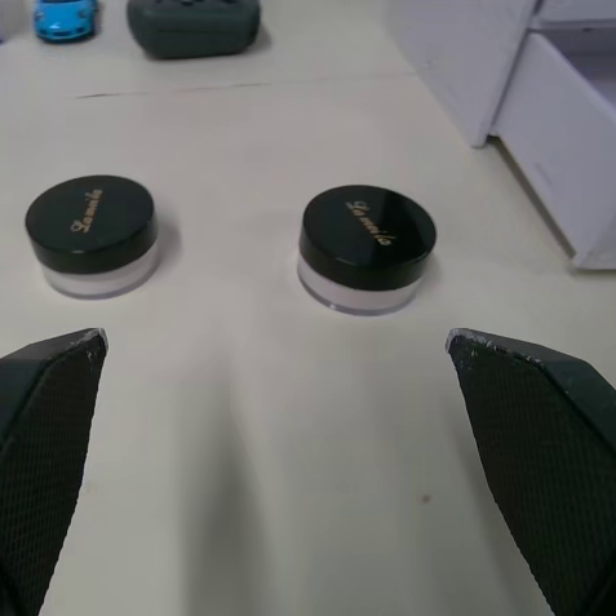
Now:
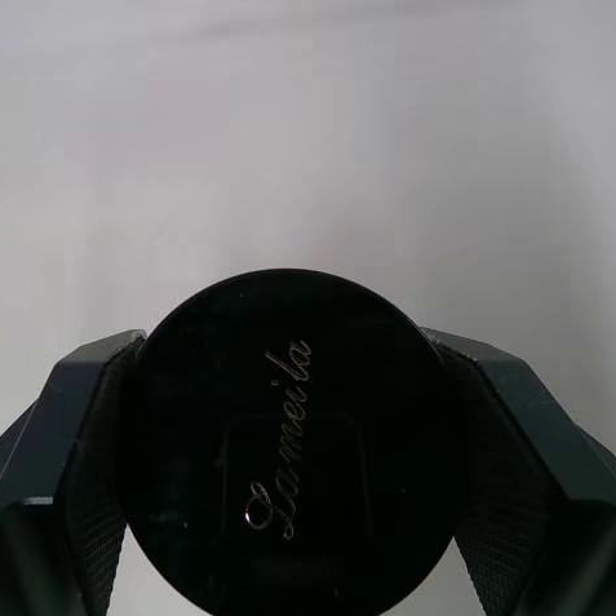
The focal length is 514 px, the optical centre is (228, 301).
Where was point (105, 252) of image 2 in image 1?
[16, 168]
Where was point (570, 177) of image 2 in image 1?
[273, 136]
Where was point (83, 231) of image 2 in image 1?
[5, 161]
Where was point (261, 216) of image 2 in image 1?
[108, 153]
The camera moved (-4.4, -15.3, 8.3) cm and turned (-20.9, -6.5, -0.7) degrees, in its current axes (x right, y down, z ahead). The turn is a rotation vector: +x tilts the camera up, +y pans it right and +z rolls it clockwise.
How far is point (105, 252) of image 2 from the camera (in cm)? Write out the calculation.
In image 1: (16, 168)
Lens distortion: small
Corrected for the turn = (16, 168) rotated by (20.9, 6.5, 0.7) degrees = (53, -55)
Shift in y = -55 - 252 = -307 px
Pixels from centre = -55 - 301 = -356 px
Depth = (focal length * move down - pixels from centre * move ahead) / shift = (514 * (-15.3) - (-356) * 8.3) / (-307) = (-7864.2 - (-2954.8)) / (-307) = -4909.4 / (-307) = 16.0 cm
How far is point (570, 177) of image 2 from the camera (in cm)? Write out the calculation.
In image 1: (273, 136)
Lens distortion: small
Corrected for the turn = (273, 136) rotated by (20.9, 6.5, 0.7) degrees = (354, -116)
Shift in y = -116 - 177 = -293 px
Pixels from centre = -116 - 301 = -417 px
Depth = (focal length * move down - pixels from centre * move ahead) / shift = (514 * (-15.3) - (-417) * 8.3) / (-293) = (-7864.2 - (-3461.1)) / (-293) = -4403.1 / (-293) = 15.0 cm
